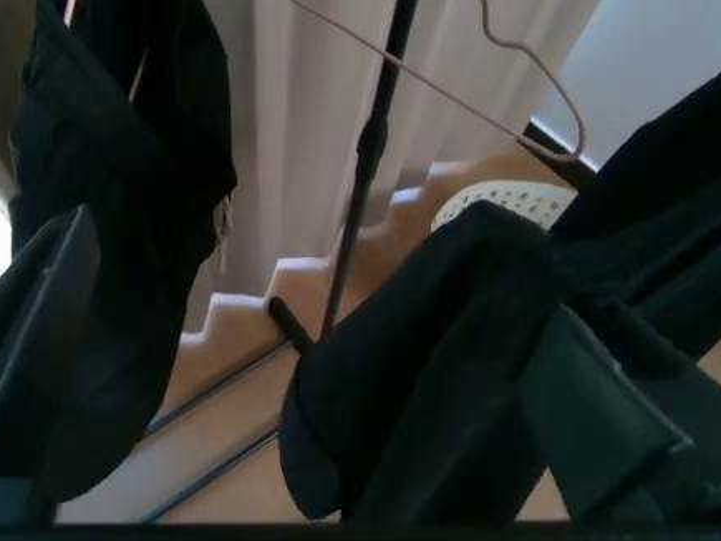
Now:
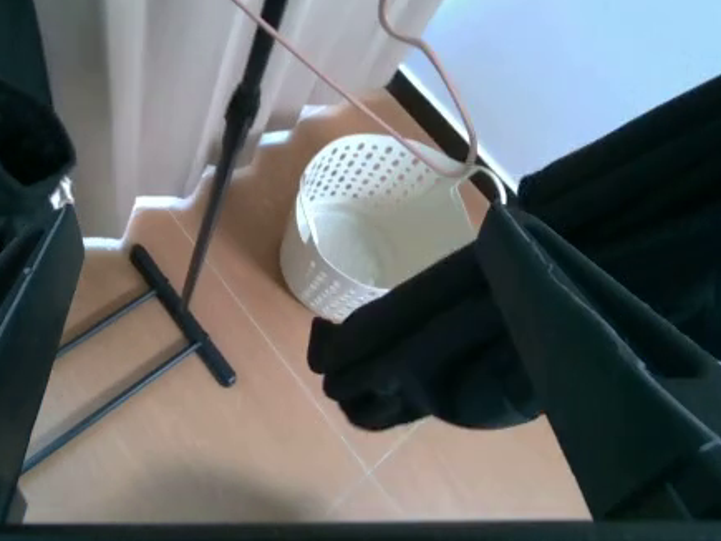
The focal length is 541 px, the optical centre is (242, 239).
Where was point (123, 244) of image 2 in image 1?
[264, 301]
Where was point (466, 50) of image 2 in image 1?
[603, 94]
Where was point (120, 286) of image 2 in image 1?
[259, 337]
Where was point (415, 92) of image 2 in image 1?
[551, 141]
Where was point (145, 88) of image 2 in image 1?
[284, 145]
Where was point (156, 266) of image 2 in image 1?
[293, 317]
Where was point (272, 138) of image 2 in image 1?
[403, 196]
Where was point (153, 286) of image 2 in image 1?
[290, 336]
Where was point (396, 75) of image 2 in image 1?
[529, 127]
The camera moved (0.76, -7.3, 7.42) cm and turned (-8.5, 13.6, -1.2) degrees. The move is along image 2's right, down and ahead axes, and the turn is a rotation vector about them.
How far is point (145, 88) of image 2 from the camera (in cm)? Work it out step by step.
Same point in image 1: (284, 145)
Lens distortion: small
Without the rotation = (284, 145) rotated by (8.5, -13.6, 1.2) degrees = (157, 57)
Parallax in y = 57 − 88 = -31 px
Pixels from centre = 57 − 239 = -182 px
Depth = (focal length × move down − pixels from centre × move ahead) ÷ parallax = (541 × (-7.3) − (-182) × 7.42) ÷ (-31) = (-3949.3 − (-1350.44)) ÷ (-31) = -2598.86 ÷ (-31) = 83.8 cm
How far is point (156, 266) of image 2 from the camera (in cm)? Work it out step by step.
Same point in image 1: (293, 317)
Lens distortion: small
Without the rotation = (293, 317) rotated by (8.5, -13.6, 1.2) degrees = (163, 236)
Parallax in y = 236 − 266 = -30 px
Pixels from centre = 236 − 239 = -3 px
Depth = (focal length × move down − pixels from centre × move ahead) ÷ parallax = (541 × (-7.3) − (-3) × 7.42) ÷ (-30) = (-3949.3 − (-22.26)) ÷ (-30) = -3927.04 ÷ (-30) = 130.9 cm
